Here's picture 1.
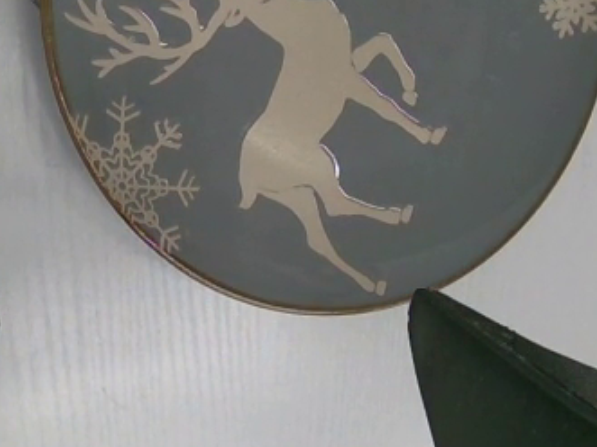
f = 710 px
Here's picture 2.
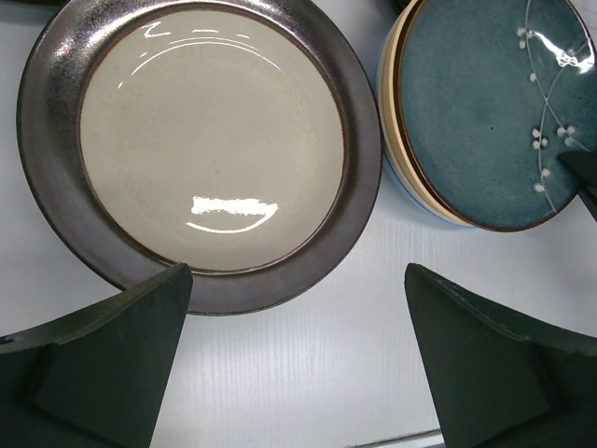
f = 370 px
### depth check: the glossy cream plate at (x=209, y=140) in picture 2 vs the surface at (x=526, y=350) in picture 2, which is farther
glossy cream plate at (x=209, y=140) in picture 2

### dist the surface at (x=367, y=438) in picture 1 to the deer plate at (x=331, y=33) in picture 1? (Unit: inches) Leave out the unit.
6.5

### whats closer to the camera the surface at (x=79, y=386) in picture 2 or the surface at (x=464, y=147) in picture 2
surface at (x=79, y=386) in picture 2

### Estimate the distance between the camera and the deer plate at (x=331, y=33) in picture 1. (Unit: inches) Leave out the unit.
9.8

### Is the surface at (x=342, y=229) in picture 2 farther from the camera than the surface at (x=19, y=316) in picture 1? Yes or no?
yes

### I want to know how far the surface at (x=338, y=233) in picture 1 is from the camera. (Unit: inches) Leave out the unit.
10.3

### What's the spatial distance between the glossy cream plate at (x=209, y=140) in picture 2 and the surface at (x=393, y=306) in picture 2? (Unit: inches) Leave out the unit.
7.9

